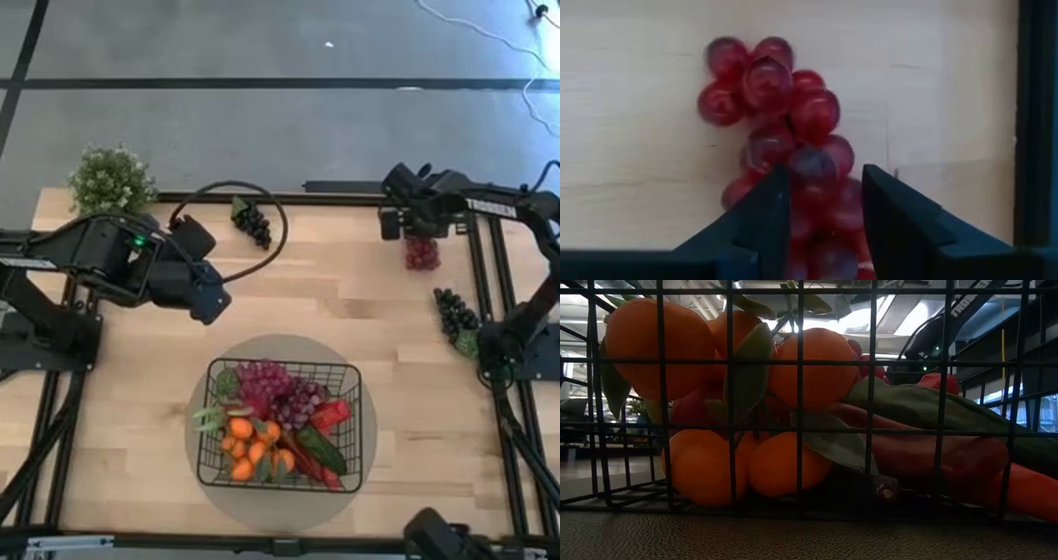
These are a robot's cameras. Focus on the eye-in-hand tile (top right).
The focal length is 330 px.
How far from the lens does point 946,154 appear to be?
174 millimetres

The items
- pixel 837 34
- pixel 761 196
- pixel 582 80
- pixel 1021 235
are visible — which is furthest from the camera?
pixel 1021 235

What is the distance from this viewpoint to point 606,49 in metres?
0.130

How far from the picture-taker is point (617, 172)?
135mm

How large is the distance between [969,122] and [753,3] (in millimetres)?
123

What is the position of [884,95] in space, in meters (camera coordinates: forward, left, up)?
(0.163, -0.036, 0.022)

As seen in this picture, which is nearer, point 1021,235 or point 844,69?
point 844,69

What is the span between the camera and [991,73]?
0.177 meters

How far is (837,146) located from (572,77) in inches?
4.33

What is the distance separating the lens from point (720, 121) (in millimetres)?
128

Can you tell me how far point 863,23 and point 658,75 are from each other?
0.315ft

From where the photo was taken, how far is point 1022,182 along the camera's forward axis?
18.1cm

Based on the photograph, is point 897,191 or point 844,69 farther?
point 844,69

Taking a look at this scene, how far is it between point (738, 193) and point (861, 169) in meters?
0.065

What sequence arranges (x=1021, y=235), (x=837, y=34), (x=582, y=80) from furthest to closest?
(x=1021, y=235) → (x=837, y=34) → (x=582, y=80)

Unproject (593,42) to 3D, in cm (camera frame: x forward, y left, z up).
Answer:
(12.9, 8.9, 4.0)

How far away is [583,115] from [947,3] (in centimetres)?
17.6

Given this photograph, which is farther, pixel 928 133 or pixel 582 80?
pixel 928 133

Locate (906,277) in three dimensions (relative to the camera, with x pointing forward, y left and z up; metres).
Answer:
(0.074, -0.021, -0.030)

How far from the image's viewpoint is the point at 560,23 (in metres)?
0.125

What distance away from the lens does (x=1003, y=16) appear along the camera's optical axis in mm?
177

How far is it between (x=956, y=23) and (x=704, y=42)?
0.409 feet

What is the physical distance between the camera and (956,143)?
17.5 cm
